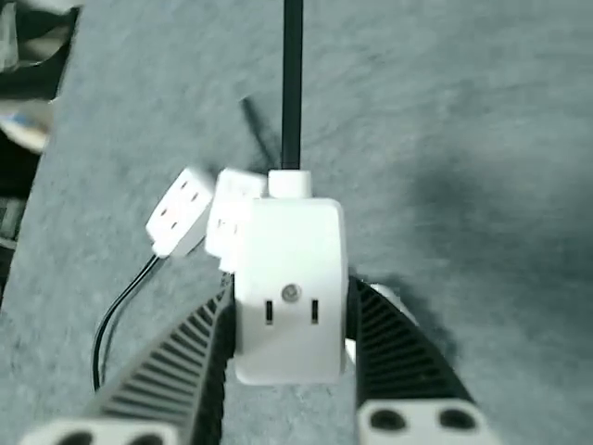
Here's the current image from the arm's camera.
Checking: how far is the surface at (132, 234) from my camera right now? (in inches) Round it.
Roughly 13 in.
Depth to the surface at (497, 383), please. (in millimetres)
178 mm from the camera.
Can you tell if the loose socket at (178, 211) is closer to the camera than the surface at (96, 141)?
Yes.
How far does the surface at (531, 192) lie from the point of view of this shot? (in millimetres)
I'd say 183 mm.
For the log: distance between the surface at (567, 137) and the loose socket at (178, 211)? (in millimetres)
Somewhere around 208 mm.
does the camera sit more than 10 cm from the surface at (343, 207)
Yes.
